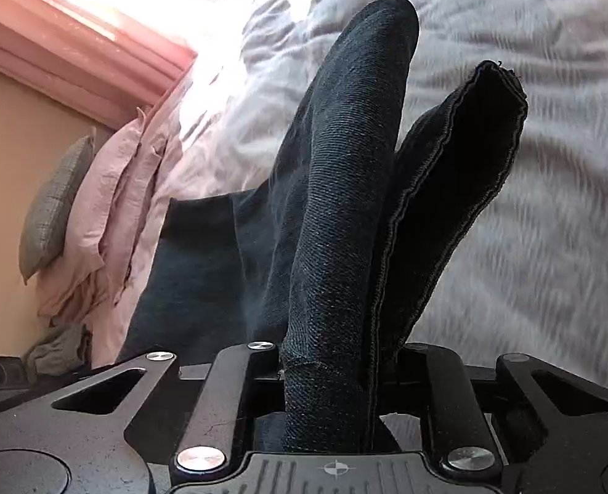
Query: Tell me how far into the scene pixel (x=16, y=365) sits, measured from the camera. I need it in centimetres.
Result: 111.3 centimetres
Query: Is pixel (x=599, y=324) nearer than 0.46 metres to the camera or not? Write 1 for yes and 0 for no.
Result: 1
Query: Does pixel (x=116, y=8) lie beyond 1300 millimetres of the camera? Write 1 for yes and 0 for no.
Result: 1
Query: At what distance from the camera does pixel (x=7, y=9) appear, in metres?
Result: 1.539 metres
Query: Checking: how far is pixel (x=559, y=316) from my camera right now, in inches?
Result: 8.4 inches
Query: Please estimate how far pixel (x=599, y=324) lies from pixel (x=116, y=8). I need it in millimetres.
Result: 2000 millimetres
